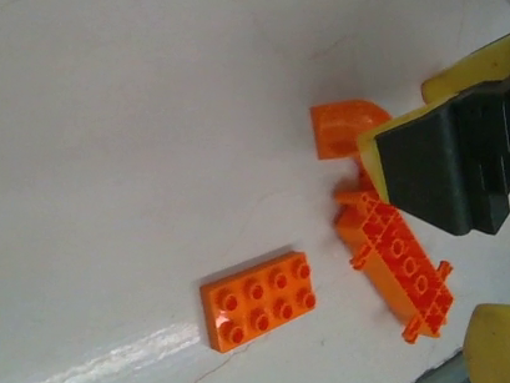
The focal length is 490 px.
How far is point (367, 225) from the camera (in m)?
0.282
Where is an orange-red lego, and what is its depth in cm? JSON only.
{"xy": [245, 305], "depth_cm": 24.0}
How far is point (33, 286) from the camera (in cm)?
19.7
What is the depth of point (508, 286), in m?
0.392
